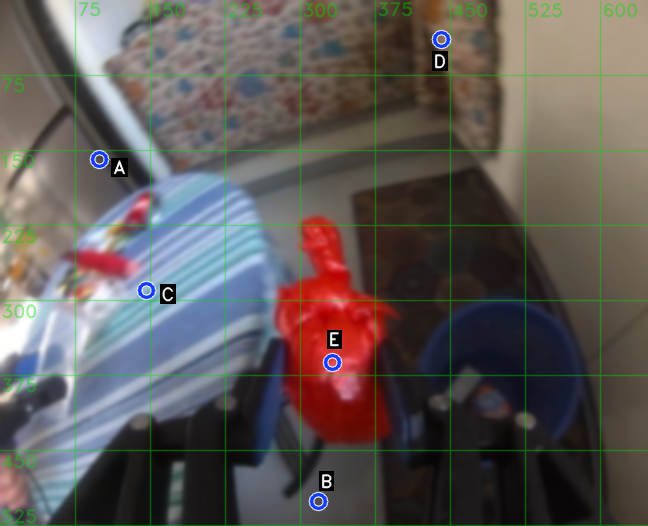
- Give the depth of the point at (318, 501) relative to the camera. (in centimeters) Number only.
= 50
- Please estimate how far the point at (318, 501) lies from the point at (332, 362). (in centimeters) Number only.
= 64
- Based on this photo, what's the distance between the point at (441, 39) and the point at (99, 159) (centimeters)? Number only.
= 121
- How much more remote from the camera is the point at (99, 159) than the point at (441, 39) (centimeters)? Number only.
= 28
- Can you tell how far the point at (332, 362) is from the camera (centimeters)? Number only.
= 10
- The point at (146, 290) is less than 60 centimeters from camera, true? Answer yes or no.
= Yes.
